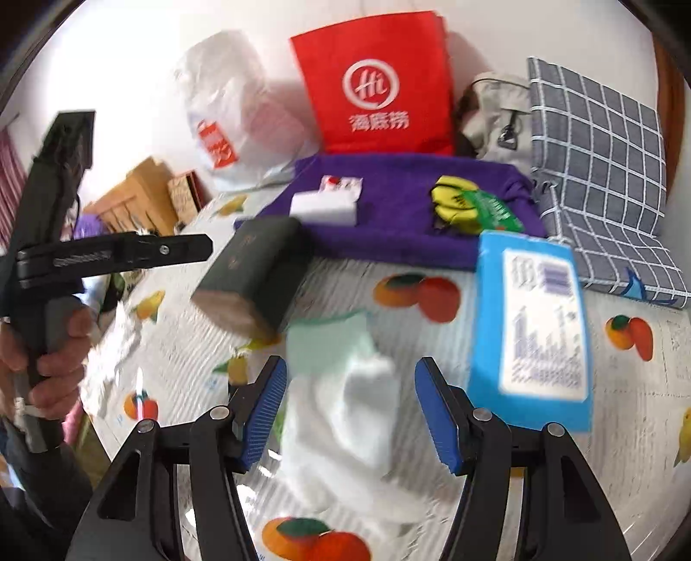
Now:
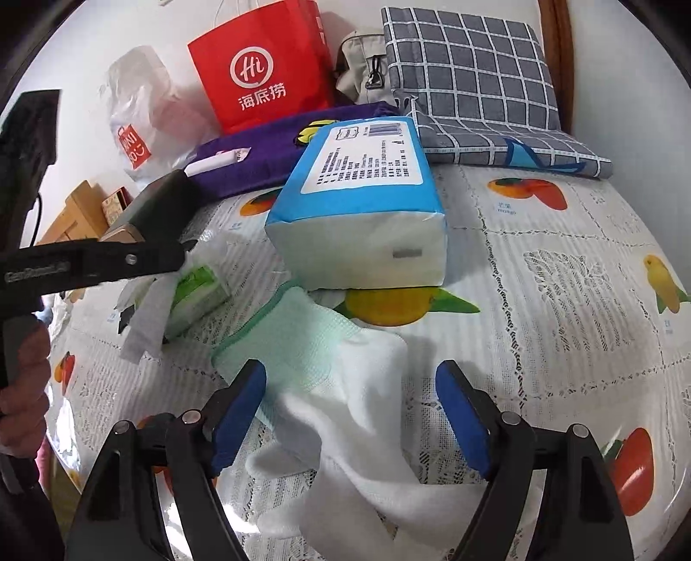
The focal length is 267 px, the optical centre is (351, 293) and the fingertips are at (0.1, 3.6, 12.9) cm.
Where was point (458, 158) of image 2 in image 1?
[589, 286]
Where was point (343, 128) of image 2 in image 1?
[516, 257]
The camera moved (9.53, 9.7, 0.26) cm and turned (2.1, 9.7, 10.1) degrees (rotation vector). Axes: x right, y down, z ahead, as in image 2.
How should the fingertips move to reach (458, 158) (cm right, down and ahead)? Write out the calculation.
In image 1: (589, 286)
Lens distortion: too large to triangulate
Estimated depth ≈ 22.6 cm
Right of the camera ≈ 10.8 cm
Down from the camera ≈ -13.6 cm
Offset = (right, down, depth) − fingertips = (10.8, -13.6, 22.6) − (0.1, 3.6, 12.9) = (10.7, -17.2, 9.7) cm
If I closed now, would that point be between the fingertips? no
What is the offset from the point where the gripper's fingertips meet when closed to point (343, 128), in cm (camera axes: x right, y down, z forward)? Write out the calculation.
In image 1: (516, 257)
Lens distortion: too large to triangulate
Estimated depth ≈ 19.2 cm
Right of the camera ≈ -0.7 cm
Down from the camera ≈ -13.8 cm
Offset = (right, down, depth) − fingertips = (-0.7, -13.8, 19.2) − (0.1, 3.6, 12.9) = (-0.8, -17.4, 6.3) cm
If I closed now, would that point be between the fingertips? no
